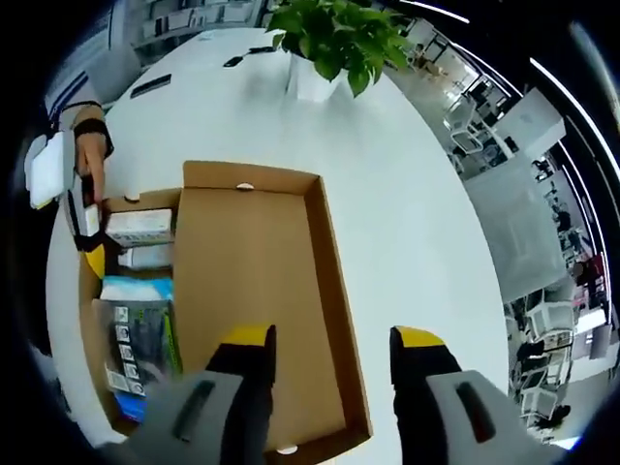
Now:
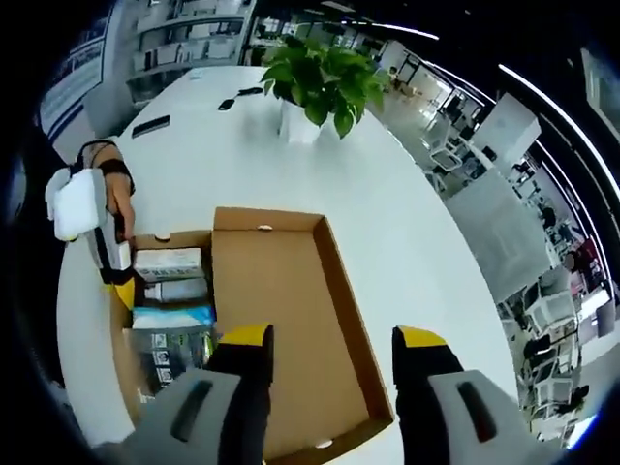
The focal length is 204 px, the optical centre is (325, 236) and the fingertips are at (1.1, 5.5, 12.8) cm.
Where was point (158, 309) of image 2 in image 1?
[128, 278]
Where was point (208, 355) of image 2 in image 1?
[168, 334]
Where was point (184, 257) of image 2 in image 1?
[153, 219]
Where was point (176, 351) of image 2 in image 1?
[136, 327]
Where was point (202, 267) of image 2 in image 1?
[172, 231]
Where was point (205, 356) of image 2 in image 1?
[165, 336]
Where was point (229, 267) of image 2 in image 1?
[195, 232]
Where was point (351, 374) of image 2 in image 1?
[330, 372]
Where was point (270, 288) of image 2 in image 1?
[242, 260]
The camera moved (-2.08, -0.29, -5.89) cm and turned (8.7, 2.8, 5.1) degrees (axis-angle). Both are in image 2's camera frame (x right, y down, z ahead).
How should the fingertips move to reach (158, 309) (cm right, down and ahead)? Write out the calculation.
In image 1: (128, 278)
Lens distortion: too large to triangulate
Estimated depth: about 18.7 cm
Right of the camera: about -22.0 cm
Down from the camera: about 9.5 cm
Offset = (right, down, depth) - fingertips = (-22.0, 9.5, 18.7) - (1.1, 5.5, 12.8) = (-23.1, 4.0, 5.9) cm
Is that point where the fingertips would close? no
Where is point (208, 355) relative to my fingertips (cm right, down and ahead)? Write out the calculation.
In image 1: (168, 334)
Lens distortion: too large to triangulate
Estimated depth: about 17.1 cm
Right of the camera: about -13.0 cm
Down from the camera: about 13.2 cm
Offset = (right, down, depth) - fingertips = (-13.0, 13.2, 17.1) - (1.1, 5.5, 12.8) = (-14.1, 7.7, 4.3) cm
Is that point where the fingertips would close? no
